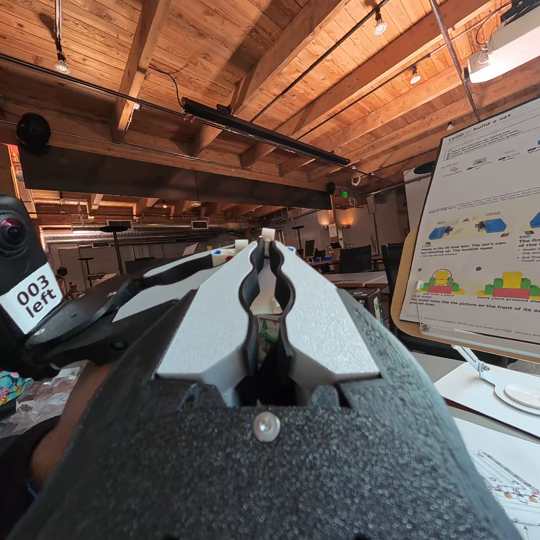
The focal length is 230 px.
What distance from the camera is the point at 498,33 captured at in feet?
6.679

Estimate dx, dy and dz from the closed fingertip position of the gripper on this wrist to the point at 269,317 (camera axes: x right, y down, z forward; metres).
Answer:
(-0.002, 0.136, 0.428)

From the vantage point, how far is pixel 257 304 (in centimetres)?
15.5

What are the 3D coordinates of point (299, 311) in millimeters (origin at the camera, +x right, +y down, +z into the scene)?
(11, 15, 84)

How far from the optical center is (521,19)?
193.9 centimetres

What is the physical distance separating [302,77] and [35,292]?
3.950 m

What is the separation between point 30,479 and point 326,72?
4251 mm

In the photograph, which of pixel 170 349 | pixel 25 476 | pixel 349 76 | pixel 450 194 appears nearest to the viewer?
pixel 170 349

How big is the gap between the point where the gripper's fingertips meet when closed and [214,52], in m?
3.526

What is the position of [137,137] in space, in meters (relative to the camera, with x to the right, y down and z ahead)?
(-2.210, -2.206, 3.769)

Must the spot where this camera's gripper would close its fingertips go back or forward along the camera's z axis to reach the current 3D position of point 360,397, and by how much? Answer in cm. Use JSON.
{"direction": "back", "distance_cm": 9.4}

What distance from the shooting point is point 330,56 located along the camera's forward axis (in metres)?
2.888

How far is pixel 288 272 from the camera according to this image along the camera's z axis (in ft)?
0.347

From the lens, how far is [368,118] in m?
4.274

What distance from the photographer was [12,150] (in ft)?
9.763

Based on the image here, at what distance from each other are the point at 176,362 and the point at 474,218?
515 millimetres

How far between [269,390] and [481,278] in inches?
14.43

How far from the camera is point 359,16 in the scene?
96.53 inches

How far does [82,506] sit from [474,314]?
17.86 inches

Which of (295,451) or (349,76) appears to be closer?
(295,451)

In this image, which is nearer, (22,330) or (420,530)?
(420,530)

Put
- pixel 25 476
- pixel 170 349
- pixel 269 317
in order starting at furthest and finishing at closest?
pixel 269 317 → pixel 25 476 → pixel 170 349

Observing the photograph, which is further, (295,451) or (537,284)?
(537,284)

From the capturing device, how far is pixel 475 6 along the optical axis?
226.3cm

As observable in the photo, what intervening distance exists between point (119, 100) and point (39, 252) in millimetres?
3978

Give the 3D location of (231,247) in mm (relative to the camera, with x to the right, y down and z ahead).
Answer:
(-26, -15, 154)

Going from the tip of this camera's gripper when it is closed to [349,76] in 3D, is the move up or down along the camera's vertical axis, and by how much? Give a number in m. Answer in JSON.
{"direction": "up", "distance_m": 2.739}
